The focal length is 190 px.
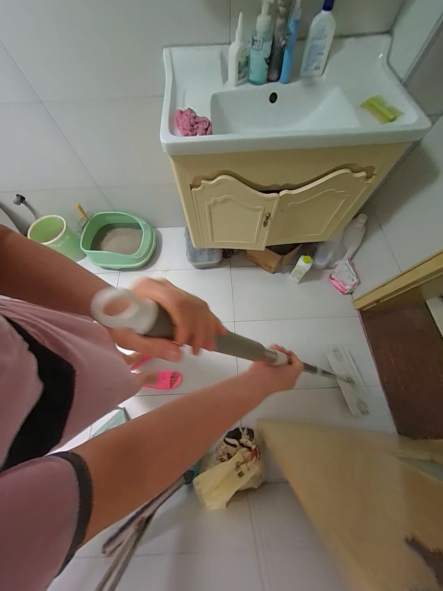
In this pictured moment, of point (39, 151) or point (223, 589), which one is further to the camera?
point (39, 151)

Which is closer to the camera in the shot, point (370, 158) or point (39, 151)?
point (370, 158)

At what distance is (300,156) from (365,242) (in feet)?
2.623

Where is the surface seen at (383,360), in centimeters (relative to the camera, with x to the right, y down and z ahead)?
(96.6, 38.8, 114.6)

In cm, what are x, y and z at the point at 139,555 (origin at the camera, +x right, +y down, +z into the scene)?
(-25.0, 79.5, 59.0)

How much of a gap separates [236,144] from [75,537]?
31.04 inches

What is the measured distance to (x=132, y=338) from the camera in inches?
6.85

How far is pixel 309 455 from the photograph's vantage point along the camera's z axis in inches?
31.02

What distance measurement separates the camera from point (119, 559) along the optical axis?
0.461 m

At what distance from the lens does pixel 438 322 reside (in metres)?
1.037

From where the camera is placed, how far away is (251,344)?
298mm

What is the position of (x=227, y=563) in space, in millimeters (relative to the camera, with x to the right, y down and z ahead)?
(17, 755, 542)

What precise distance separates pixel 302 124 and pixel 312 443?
1.340 meters

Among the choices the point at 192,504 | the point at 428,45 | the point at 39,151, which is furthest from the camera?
the point at 39,151

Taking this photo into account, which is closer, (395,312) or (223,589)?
(223,589)

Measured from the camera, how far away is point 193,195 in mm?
756

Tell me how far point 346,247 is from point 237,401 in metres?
1.206

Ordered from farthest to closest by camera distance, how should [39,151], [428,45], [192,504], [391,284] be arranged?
[39,151], [391,284], [192,504], [428,45]

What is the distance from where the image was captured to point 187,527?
674 mm

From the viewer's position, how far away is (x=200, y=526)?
67.1 centimetres

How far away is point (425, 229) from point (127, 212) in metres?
1.759

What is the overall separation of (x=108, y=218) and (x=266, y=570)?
1.881 meters

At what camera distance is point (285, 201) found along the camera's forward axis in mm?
768
